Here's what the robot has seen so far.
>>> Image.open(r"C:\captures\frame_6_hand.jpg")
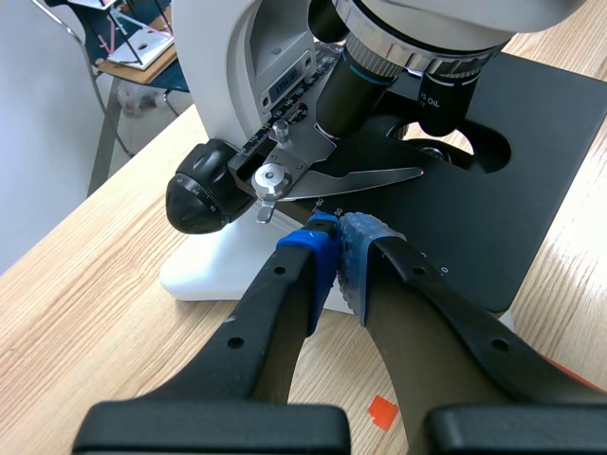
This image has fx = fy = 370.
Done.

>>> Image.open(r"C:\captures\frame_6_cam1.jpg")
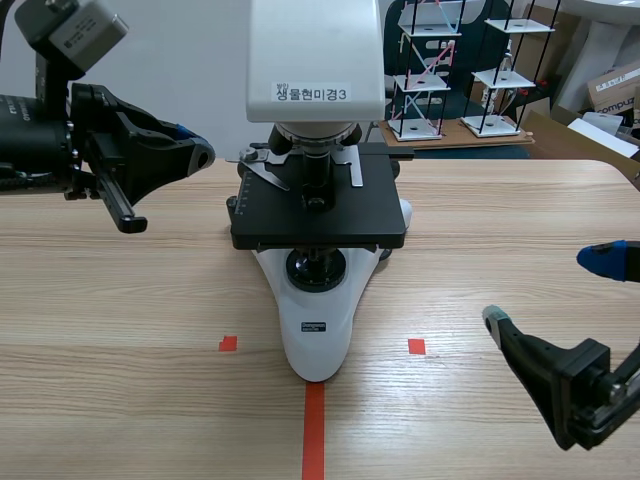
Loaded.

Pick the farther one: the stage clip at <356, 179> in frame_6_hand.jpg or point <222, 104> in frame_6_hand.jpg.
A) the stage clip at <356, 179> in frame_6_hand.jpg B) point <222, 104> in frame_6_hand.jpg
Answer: B) point <222, 104> in frame_6_hand.jpg
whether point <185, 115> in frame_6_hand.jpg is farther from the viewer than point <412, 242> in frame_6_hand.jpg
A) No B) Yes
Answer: B) Yes
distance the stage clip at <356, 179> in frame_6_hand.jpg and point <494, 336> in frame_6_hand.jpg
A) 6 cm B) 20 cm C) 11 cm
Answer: C) 11 cm
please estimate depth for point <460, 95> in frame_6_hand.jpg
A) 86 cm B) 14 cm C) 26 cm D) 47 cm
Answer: B) 14 cm
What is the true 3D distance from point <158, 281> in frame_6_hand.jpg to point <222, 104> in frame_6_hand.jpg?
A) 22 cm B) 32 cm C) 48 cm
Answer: A) 22 cm
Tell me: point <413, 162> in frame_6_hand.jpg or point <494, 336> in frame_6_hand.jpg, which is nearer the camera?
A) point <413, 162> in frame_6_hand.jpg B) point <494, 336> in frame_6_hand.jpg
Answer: B) point <494, 336> in frame_6_hand.jpg
